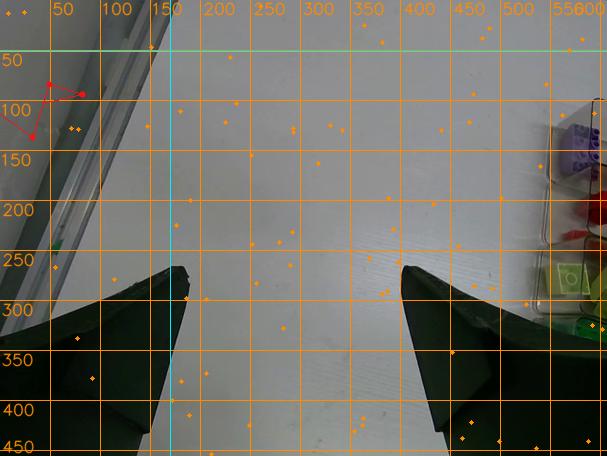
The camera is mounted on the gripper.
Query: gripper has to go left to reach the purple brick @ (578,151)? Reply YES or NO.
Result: NO
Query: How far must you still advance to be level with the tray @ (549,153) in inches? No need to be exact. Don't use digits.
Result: eleven inches
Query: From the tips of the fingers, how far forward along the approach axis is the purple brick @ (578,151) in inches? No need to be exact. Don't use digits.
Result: ten inches
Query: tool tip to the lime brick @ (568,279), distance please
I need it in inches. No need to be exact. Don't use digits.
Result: fourteen inches
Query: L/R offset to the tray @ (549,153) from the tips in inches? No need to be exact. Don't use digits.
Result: right by twelve inches
